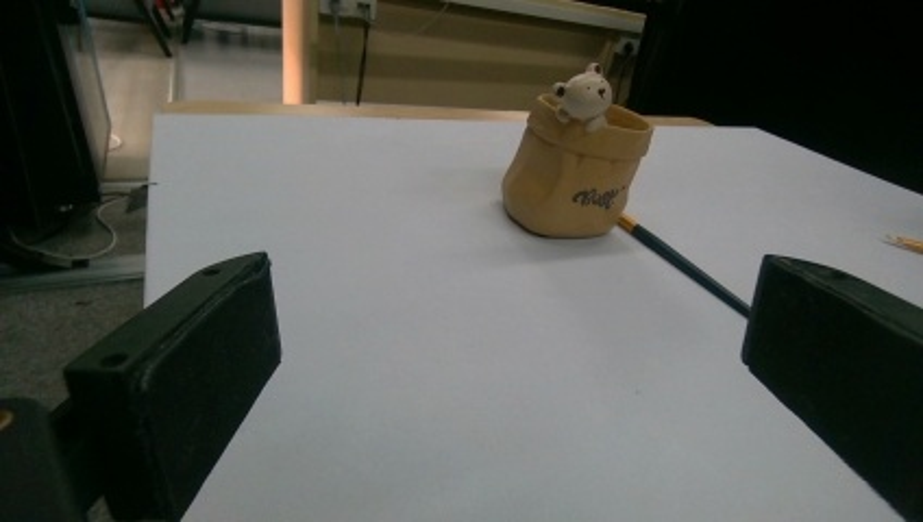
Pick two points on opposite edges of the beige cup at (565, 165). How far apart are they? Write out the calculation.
Real size ~ 7.5 cm
Endpoints: (518, 147), (628, 189)
Size in pixels = sqrt((628 - 518)**2 + (189 - 147)**2) = 118 px
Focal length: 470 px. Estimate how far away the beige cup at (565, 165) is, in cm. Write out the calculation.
Distance = focal length * real size / size in pixels = 470 * 7.5 / 118 = 29.9 cm
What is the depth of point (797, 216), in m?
0.43
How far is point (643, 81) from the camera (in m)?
1.56
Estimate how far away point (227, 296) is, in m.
0.08
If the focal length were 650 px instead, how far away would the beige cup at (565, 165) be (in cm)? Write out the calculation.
Distance = focal length * real size / size in pixels = 650 * 7.5 / 118 = 41.3 cm
